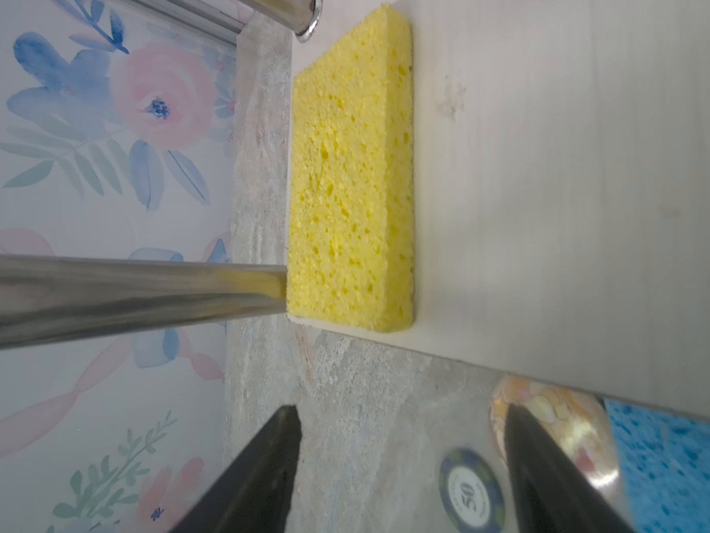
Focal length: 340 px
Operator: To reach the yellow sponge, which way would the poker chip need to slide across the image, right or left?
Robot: left
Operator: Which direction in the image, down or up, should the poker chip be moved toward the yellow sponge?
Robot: up
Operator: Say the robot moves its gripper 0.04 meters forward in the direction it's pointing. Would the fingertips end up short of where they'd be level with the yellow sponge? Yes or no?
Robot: yes
